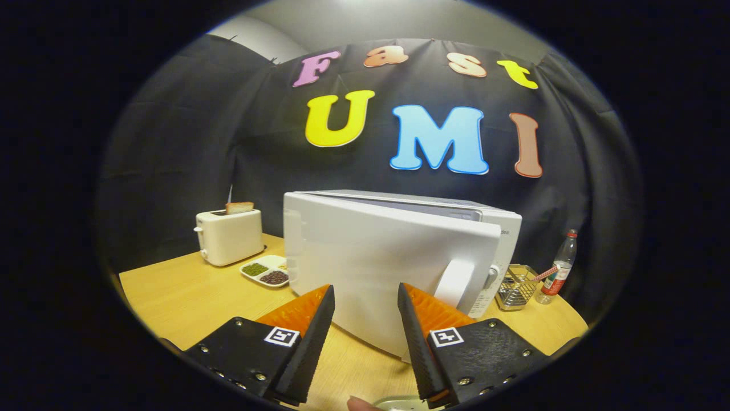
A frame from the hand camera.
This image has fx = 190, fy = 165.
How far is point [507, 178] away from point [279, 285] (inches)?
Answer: Approximately 31.0 in.
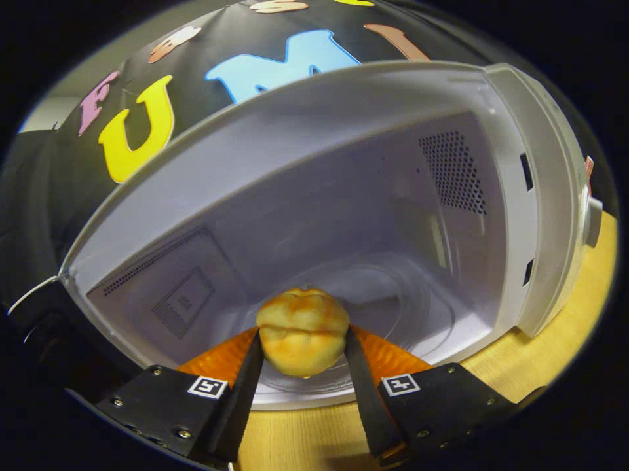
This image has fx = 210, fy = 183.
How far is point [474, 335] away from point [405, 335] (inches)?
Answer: Approximately 2.7 in.
